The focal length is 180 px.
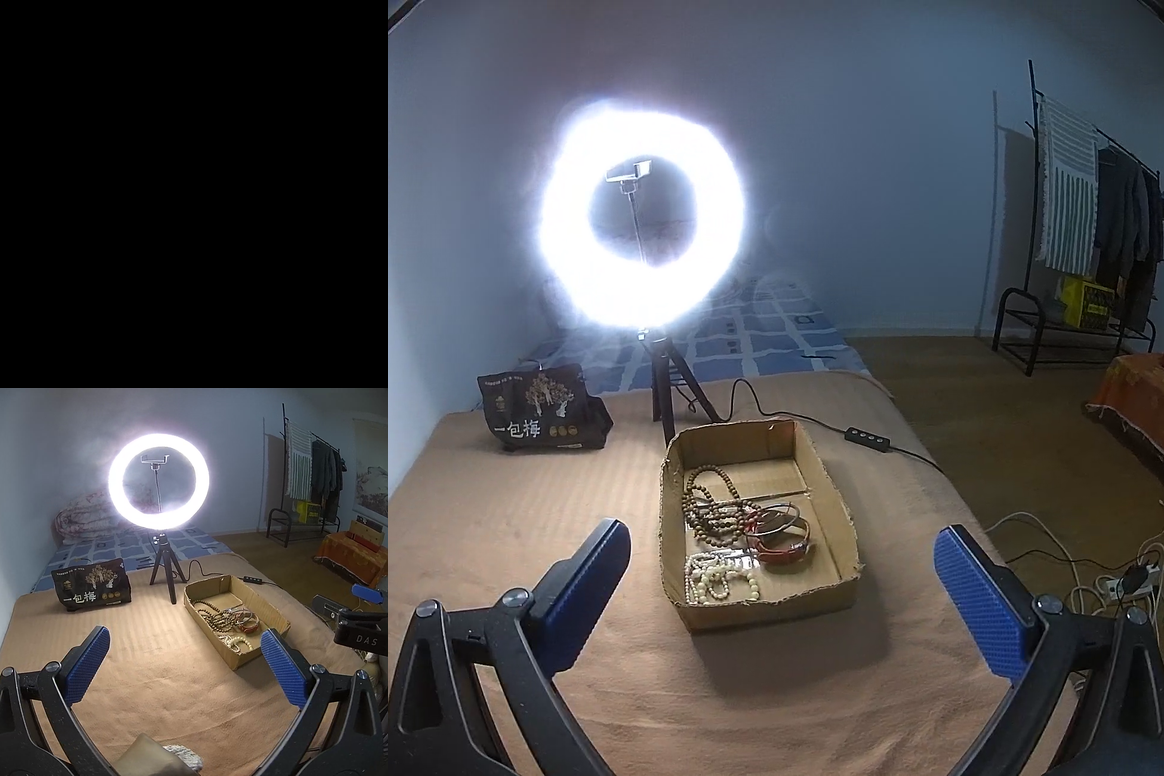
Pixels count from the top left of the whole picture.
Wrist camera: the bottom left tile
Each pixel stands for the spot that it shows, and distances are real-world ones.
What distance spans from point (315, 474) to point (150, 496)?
2.053 meters

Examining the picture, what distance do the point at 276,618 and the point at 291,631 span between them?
0.074 meters

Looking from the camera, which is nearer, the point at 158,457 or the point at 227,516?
the point at 158,457

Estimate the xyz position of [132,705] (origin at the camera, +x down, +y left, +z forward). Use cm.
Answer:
(23.6, 11.2, 27.7)

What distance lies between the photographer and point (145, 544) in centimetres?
99.7

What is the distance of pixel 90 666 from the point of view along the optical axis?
8.3 centimetres

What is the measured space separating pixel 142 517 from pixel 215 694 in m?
0.447

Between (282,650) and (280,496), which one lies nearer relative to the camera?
(282,650)

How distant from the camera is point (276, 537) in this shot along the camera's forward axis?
204.6cm

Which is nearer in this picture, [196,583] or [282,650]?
[282,650]

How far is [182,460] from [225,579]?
364mm

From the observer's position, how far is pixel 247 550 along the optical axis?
1.755 metres

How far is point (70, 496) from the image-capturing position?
118.8 centimetres

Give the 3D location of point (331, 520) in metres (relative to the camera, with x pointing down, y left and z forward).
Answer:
(-0.845, -1.989, 1.970)

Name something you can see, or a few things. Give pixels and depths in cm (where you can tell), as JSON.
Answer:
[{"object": "red-brown bangle", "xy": [250, 629]}, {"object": "black tripod", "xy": [169, 571], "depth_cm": 53.8}, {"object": "shallow cardboard box", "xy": [257, 597], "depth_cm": 48.3}, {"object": "white bead bracelet", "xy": [235, 643]}, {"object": "dark snack bag", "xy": [91, 584], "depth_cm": 48.0}]

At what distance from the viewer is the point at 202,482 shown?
42.8cm

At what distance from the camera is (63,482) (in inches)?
43.02

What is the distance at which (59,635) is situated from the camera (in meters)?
0.395
